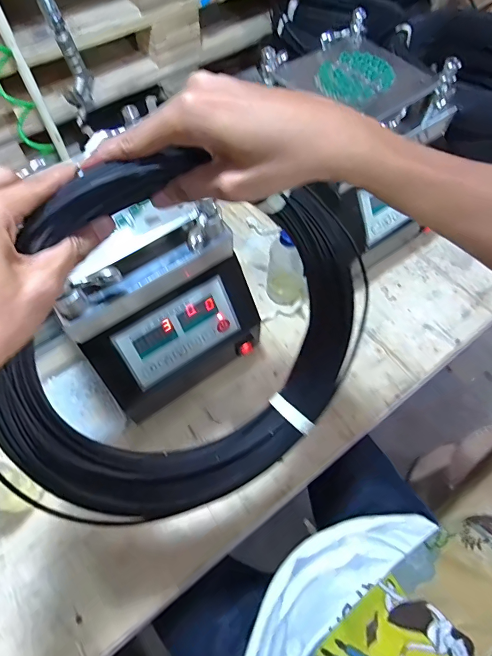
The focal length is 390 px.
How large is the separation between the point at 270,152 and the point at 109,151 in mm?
104

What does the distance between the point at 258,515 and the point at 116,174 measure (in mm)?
476

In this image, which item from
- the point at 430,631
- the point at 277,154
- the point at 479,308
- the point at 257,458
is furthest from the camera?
the point at 479,308

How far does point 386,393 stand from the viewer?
61.7 cm

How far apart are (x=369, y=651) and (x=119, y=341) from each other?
0.360 m

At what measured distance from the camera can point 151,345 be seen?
48.6 cm

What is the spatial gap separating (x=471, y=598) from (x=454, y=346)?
40.5cm

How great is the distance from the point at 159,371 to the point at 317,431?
24.7 centimetres

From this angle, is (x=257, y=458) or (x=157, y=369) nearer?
(x=257, y=458)

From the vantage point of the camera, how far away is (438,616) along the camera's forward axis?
30.4cm

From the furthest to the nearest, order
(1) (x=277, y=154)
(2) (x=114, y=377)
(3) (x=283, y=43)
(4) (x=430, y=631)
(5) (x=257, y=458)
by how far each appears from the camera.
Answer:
1. (3) (x=283, y=43)
2. (2) (x=114, y=377)
3. (5) (x=257, y=458)
4. (4) (x=430, y=631)
5. (1) (x=277, y=154)

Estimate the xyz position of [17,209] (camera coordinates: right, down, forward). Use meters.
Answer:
(-0.129, -0.067, 0.208)

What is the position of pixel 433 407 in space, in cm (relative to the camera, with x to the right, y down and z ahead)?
(63.2, 25.7, 138.8)

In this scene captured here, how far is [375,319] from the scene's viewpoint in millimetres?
670

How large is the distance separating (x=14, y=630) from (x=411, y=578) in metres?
0.455

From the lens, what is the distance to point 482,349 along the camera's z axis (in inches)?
56.14

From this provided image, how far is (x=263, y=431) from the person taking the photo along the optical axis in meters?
0.384

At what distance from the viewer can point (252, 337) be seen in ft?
1.923

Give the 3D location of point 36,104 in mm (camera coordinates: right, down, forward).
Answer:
(-399, -426, 679)

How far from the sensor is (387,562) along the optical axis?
0.463 metres

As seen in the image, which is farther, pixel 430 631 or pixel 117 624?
pixel 117 624

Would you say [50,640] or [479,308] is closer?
[50,640]

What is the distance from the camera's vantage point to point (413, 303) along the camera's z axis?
0.683 meters
